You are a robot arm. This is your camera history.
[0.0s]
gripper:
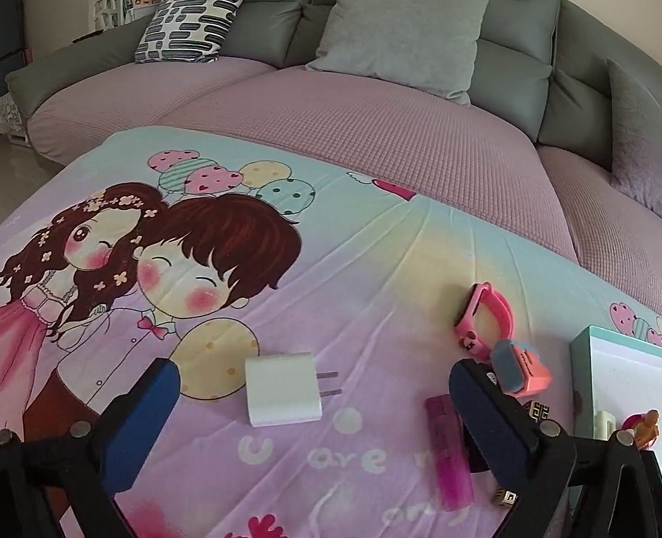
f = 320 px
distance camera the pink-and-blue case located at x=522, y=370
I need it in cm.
Measured from the camera, the pink-and-blue case located at x=522, y=370 is 16.5 cm away.
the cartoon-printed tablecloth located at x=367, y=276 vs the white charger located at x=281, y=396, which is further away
In this photo, of the cartoon-printed tablecloth located at x=367, y=276 and the white charger located at x=281, y=396, the more distant one is the cartoon-printed tablecloth.
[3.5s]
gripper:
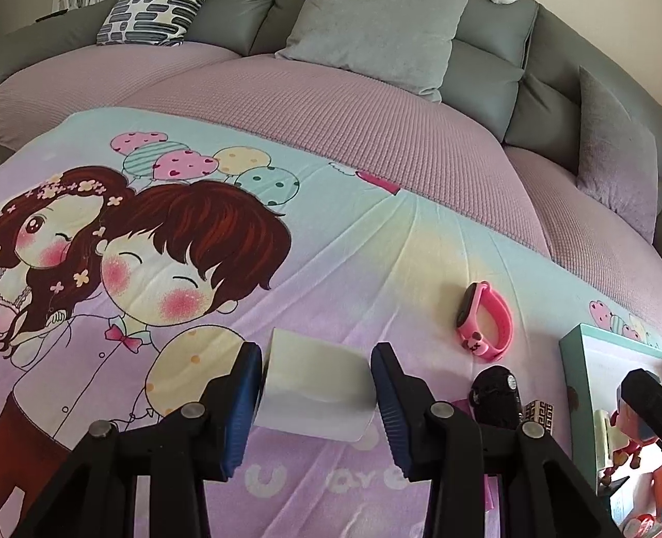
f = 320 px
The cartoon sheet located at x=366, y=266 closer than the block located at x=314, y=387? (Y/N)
N
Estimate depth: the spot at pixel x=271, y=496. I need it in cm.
Along the camera's viewing axis, the spot at pixel x=271, y=496 is 12.9 cm out.
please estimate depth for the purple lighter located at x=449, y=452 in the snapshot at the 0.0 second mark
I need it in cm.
The purple lighter located at x=449, y=452 in the snapshot at the 0.0 second mark sits 16.6 cm from the camera.
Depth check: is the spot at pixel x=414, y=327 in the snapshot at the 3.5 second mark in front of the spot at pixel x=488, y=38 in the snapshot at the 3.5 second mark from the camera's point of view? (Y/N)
Y
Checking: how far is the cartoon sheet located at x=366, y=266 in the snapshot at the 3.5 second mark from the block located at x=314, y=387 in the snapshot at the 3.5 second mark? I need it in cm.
The real-world distance between the cartoon sheet located at x=366, y=266 in the snapshot at the 3.5 second mark and the block located at x=314, y=387 in the snapshot at the 3.5 second mark is approximately 15.2 cm.
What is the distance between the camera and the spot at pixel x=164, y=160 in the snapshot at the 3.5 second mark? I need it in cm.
Relative to the camera, the spot at pixel x=164, y=160 in the snapshot at the 3.5 second mark sits at a depth of 26.8 cm.
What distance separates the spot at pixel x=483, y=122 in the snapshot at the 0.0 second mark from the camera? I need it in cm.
By my estimate, the spot at pixel x=483, y=122 in the snapshot at the 0.0 second mark is 59.5 cm from the camera.
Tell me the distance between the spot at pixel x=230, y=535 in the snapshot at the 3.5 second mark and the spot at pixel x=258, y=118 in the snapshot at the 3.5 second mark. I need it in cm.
The 3D distance between the spot at pixel x=230, y=535 in the snapshot at the 3.5 second mark and the spot at pixel x=258, y=118 in the snapshot at the 3.5 second mark comes to 44.8 cm.
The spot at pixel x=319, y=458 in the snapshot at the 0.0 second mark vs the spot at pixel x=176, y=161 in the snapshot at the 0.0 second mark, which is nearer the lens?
In the depth comparison of the spot at pixel x=319, y=458 in the snapshot at the 0.0 second mark and the spot at pixel x=176, y=161 in the snapshot at the 0.0 second mark, the closer one is the spot at pixel x=319, y=458 in the snapshot at the 0.0 second mark.
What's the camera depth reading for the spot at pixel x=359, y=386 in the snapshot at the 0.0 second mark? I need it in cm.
The distance between the lens and the spot at pixel x=359, y=386 in the snapshot at the 0.0 second mark is 19.9 cm.
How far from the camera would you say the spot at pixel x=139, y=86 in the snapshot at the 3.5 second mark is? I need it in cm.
The distance from the camera to the spot at pixel x=139, y=86 in the snapshot at the 3.5 second mark is 45.3 cm.
